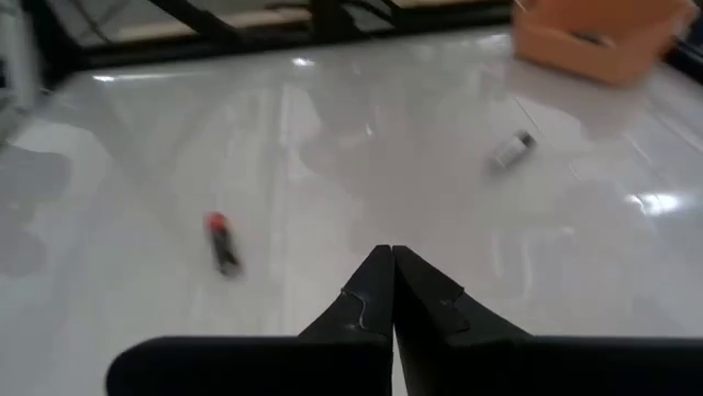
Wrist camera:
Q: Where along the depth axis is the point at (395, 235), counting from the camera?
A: 0.255 m
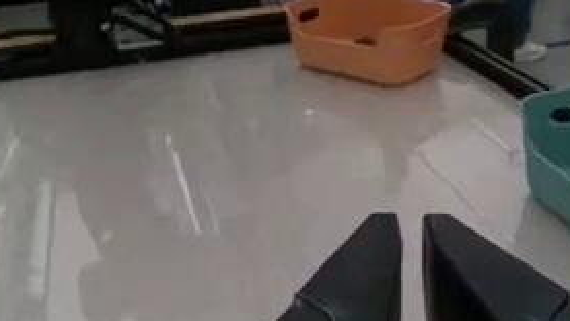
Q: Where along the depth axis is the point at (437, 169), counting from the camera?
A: 0.466 m
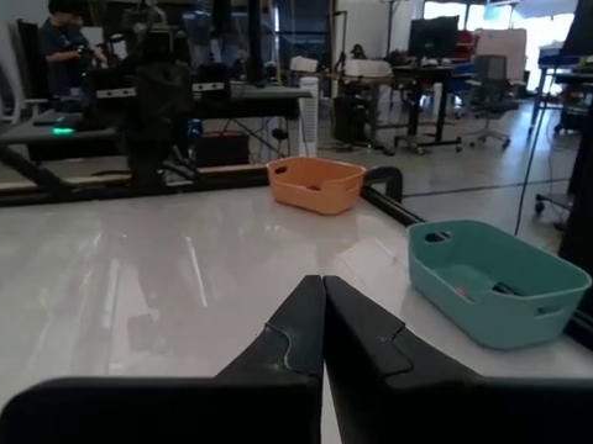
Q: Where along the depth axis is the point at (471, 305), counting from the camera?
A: 0.336 m
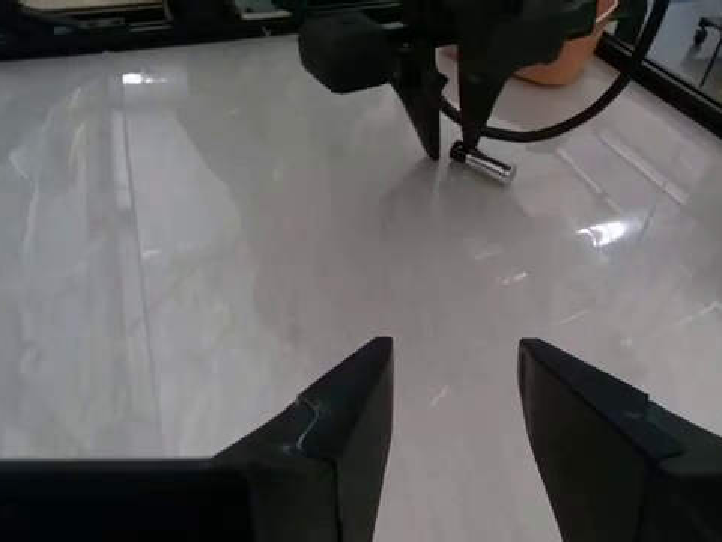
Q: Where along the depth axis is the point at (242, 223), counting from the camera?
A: 0.302 m
